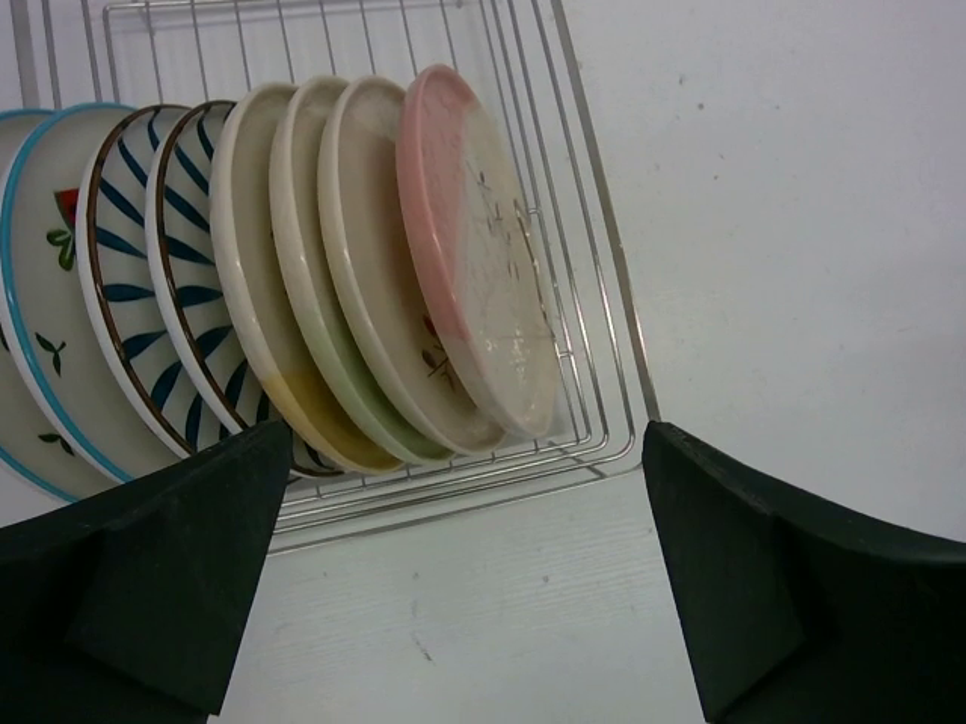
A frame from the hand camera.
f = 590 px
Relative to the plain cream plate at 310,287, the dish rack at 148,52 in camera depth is farther.
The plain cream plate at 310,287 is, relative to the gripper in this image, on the left.
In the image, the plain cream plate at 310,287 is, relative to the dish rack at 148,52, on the right.
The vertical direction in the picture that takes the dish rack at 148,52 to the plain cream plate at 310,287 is down.
